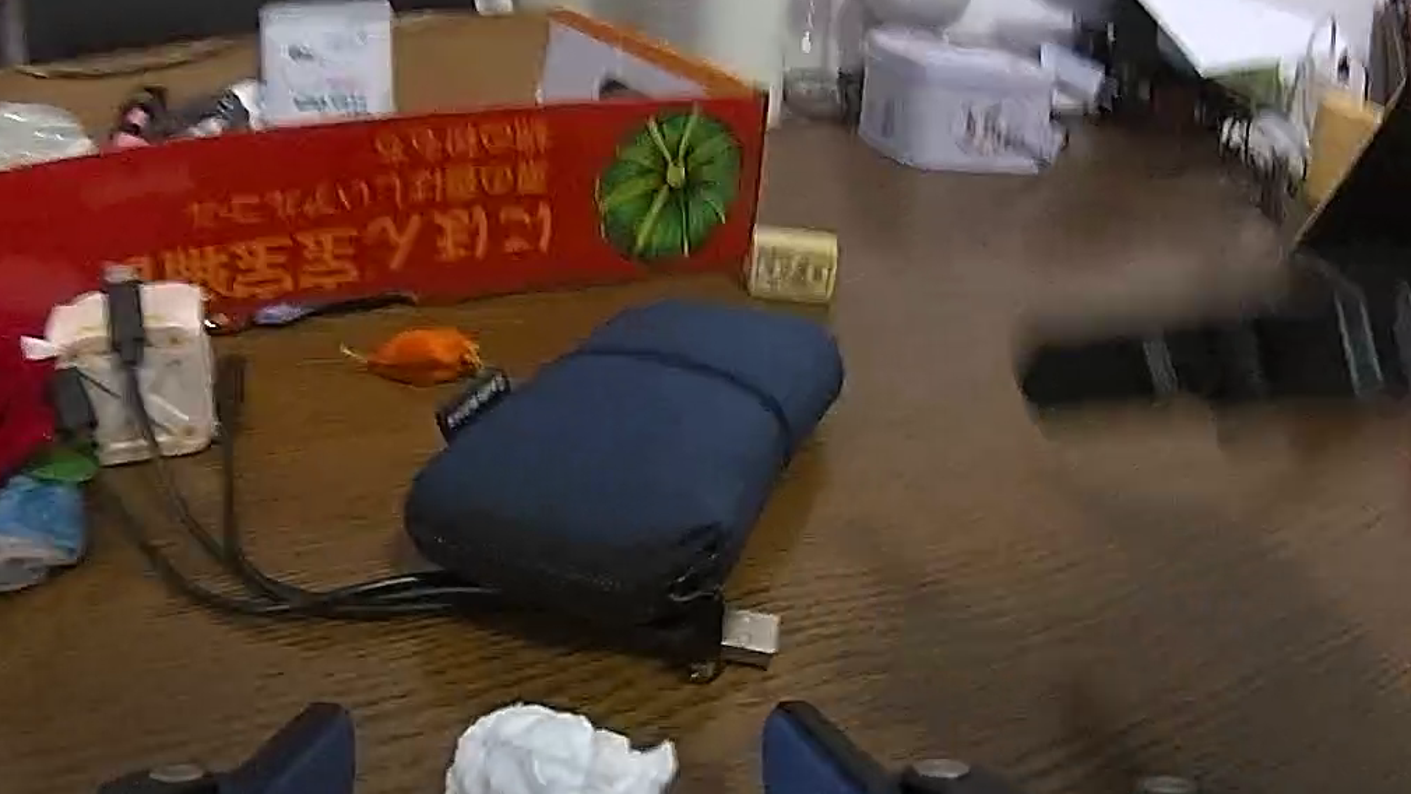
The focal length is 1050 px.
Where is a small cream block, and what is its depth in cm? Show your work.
Position in the image: (794, 266)
Endpoints: (748, 258), (836, 273)
Span in pixels = sqrt((836 - 748)^2 + (273 - 258)^2) = 89 px
Physical span ≈ 3.3 cm
Depth = focal length * physical span / span in pixels = 1050 * 3.3 / 89 = 38.9 cm
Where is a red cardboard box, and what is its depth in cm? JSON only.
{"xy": [305, 217], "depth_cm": 32.7}
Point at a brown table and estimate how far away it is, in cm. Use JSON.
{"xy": [988, 649], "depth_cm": 21.6}
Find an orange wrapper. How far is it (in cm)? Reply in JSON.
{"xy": [422, 352], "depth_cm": 30.9}
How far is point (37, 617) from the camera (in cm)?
21.8
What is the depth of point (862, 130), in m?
0.597
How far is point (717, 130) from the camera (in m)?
0.362
